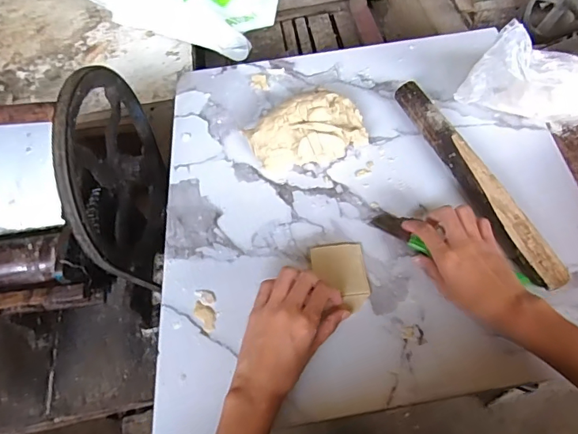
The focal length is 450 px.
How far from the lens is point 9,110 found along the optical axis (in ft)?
1.784

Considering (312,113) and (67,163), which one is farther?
(312,113)

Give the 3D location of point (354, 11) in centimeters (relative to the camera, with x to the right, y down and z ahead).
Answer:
(18.3, -56.4, 117.6)

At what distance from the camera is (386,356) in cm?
44.9

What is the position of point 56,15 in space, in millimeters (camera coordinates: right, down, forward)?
(-555, -493, 1132)

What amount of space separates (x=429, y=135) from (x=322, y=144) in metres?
0.134

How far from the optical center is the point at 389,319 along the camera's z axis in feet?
1.522

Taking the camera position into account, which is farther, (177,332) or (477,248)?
(177,332)

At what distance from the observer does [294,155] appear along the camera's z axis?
0.555 m

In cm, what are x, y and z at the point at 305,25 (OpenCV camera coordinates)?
(5.2, -56.1, 126.9)

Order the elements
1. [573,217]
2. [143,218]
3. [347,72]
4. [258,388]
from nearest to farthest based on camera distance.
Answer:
[258,388], [573,217], [347,72], [143,218]

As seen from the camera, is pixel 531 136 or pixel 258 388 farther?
pixel 531 136

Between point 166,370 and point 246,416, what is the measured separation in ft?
0.405

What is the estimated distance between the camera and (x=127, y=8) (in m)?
1.034

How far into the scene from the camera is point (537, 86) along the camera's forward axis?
0.501 meters

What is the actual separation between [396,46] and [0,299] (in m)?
0.604

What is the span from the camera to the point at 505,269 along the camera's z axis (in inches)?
15.98

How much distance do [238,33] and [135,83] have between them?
0.809 feet

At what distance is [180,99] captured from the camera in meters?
0.662

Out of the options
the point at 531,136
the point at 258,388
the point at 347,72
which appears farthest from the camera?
the point at 347,72

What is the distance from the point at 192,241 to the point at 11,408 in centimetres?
40.3

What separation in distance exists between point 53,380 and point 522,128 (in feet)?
2.486

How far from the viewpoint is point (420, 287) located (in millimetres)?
474
